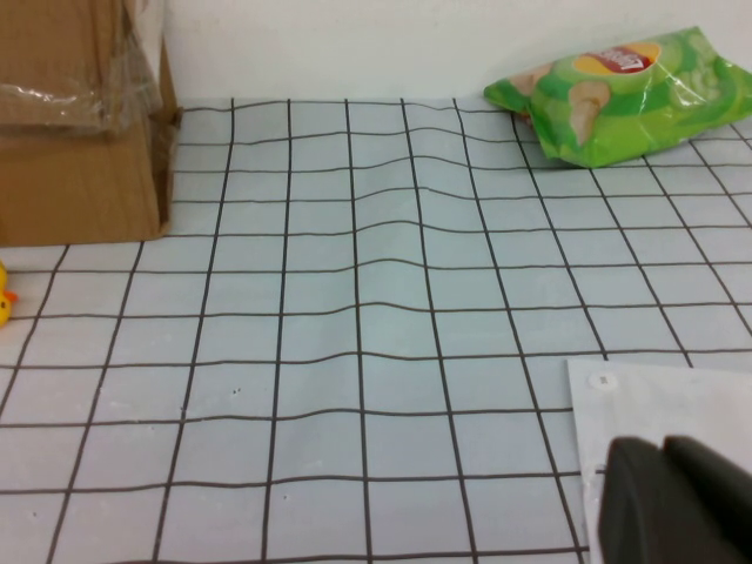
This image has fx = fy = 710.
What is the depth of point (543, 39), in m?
0.609
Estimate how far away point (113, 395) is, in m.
0.385
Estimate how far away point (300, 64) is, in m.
0.593
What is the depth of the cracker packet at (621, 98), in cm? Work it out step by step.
Real size: about 8.6 cm
Edge pixels: (608, 49), (637, 156)
Size in the image = sqrt((637 - 608)^2 + (156 - 49)^2) = 111 px
Depth = focal length * real size / size in the image = 710 * 8.6 / 111 = 55.0 cm
